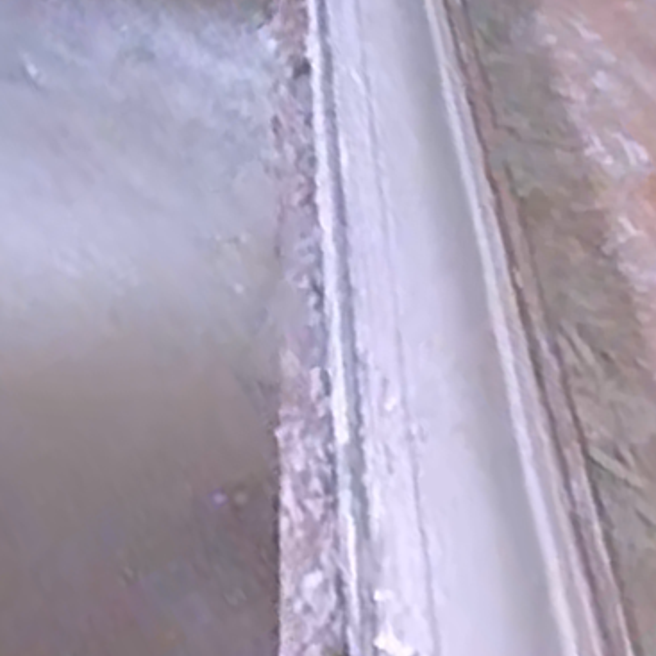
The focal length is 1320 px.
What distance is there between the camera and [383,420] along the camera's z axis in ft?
2.358

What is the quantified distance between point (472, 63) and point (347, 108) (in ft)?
0.555

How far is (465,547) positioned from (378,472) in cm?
7.0

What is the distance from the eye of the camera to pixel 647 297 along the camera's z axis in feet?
2.917

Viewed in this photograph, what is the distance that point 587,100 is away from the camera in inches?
43.37

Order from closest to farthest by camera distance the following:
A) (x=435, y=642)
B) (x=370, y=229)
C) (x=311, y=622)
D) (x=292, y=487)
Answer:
(x=435, y=642), (x=311, y=622), (x=292, y=487), (x=370, y=229)

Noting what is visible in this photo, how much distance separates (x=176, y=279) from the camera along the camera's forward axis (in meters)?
2.204

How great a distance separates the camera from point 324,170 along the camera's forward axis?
0.928 meters

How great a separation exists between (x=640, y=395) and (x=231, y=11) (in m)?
2.155

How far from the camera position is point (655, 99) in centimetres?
110.9

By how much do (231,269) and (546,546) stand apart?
5.170ft

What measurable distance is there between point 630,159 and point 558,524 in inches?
17.85

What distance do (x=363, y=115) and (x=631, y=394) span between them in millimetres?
306

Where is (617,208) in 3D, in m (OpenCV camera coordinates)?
(0.214, -0.089, 0.973)

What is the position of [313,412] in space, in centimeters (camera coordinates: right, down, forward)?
(-0.9, 5.0, 80.3)

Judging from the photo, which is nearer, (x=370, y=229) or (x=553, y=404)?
(x=553, y=404)

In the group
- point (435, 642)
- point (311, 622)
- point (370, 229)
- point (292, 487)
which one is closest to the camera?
point (435, 642)

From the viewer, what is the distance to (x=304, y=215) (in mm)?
938

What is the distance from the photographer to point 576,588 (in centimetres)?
63.5

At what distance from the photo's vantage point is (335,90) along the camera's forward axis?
3.296ft

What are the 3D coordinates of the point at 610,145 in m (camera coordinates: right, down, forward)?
(0.225, -0.145, 1.046)

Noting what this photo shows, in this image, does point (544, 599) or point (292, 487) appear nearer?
point (544, 599)

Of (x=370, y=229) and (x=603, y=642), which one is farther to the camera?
(x=370, y=229)
